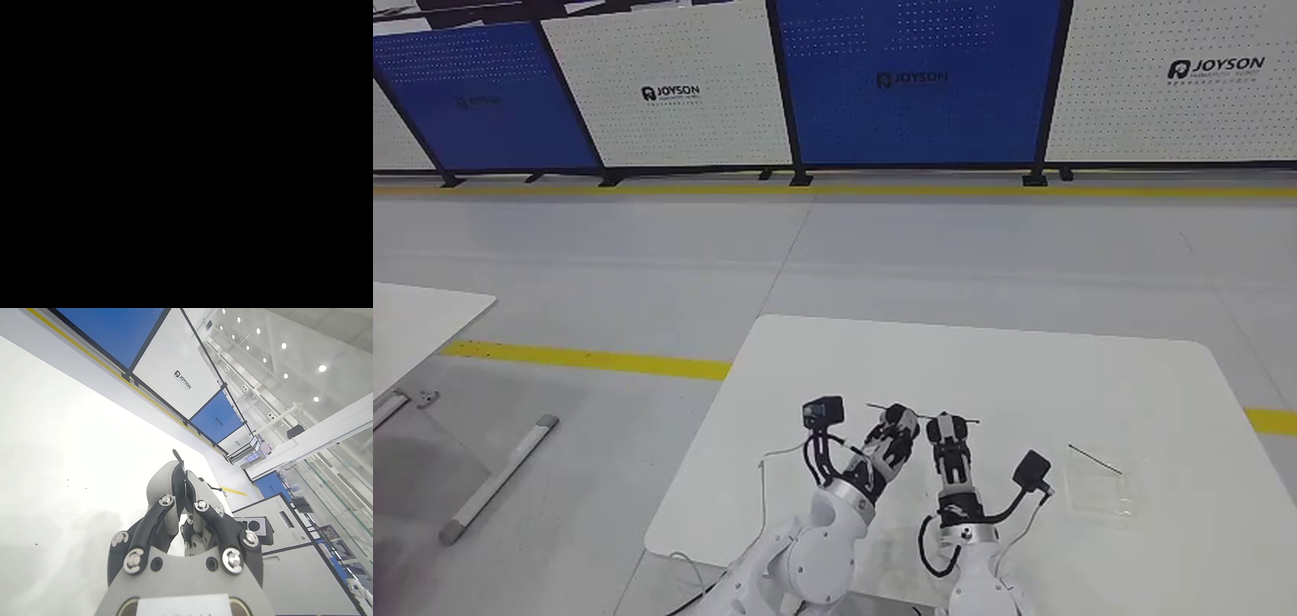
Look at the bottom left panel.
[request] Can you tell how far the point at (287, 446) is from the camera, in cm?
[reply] 345.0
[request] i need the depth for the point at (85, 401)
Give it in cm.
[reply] 32.4
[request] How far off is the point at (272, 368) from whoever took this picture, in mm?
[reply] 4741
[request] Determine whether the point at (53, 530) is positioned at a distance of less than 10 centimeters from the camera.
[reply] No.
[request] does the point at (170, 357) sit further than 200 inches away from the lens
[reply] No.
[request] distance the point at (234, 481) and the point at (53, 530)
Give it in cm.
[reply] 330.1
